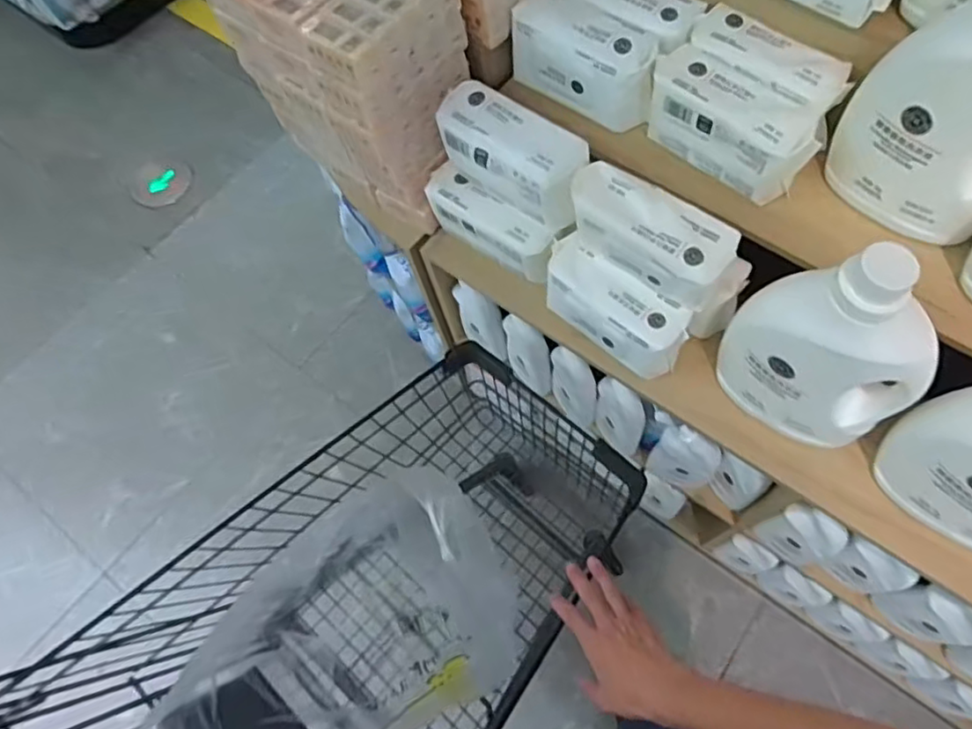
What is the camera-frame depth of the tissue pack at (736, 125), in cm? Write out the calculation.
Edge pixels: (657, 60), (823, 147)
Actual span parallel to the image plane ≈ 22.5 cm
Span in pixels = √((823 − 657)² + (147 − 60)²) = 187 px
Focal length ≈ 630 px
Distance from the camera = focal length × actual span ÷ span in pixels = 630 × 22.5 ÷ 187 = 75.8 cm
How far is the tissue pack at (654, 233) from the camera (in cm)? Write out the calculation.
Edge pixels: (570, 189), (724, 273)
Actual span parallel to the image plane ≈ 20.2 cm
Span in pixels = √((724 − 570)² + (273 − 189)²) = 175 px
Distance from the camera = focal length × actual span ÷ span in pixels = 630 × 20.2 ÷ 175 = 72.7 cm
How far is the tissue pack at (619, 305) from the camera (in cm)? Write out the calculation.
Edge pixels: (548, 260), (679, 353)
Actual span parallel to the image plane ≈ 20.0 cm
Span in pixels = √((679 − 548)² + (353 − 260)²) = 161 px
Distance from the camera = focal length × actual span ÷ span in pixels = 630 × 20.0 ÷ 161 = 78.3 cm
